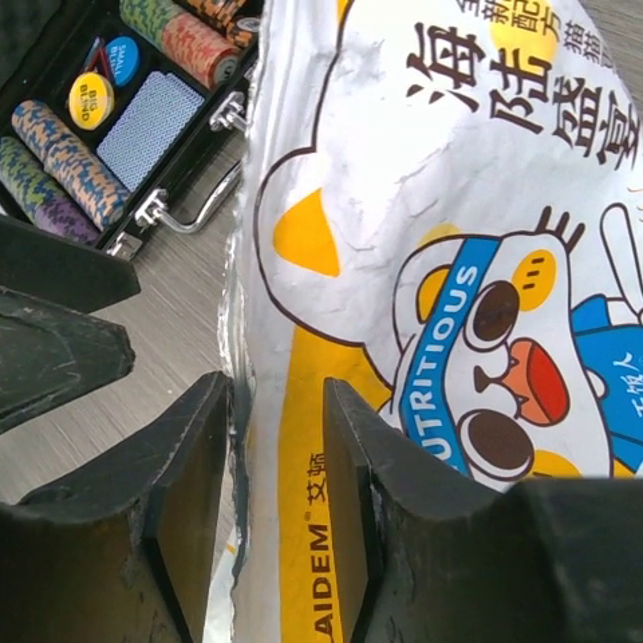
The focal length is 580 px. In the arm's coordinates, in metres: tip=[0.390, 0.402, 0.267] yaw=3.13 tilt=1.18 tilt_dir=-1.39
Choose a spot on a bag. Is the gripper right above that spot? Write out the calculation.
Bag: pixel (469, 275)
Going straight down, the gripper lands at: (283, 393)
Gap right in the image ≈ 0.046 m
Gap up in the image ≈ 0.043 m
Image right, in the arm's axes = (cos(yaw), sin(yaw)) = (cos(3.13), sin(3.13)) = (-1.000, 0.012)
Image up, in the arm's axes = (-sin(yaw), cos(yaw)) = (-0.012, -1.000)
Move = gap right * image right + gap up * image up = 0.046 * (-1.000, 0.012) + 0.043 * (-0.012, -1.000) = (-0.047, -0.042) m
Target = tip + move = (0.390, 0.402) + (-0.047, -0.042) = (0.343, 0.360) m
Distance to move = sqrt((-0.047)^2 + (-0.042)^2) = 0.063 m
Lined up (within 0.02 m)? 0.063 >= 0.02, so no
